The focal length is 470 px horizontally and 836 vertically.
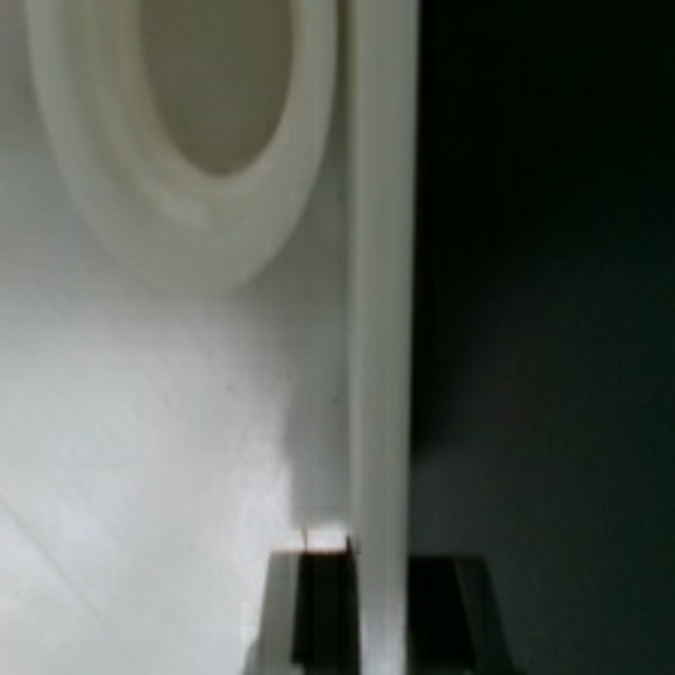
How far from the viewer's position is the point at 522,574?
0.392ft

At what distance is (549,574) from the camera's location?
0.120m
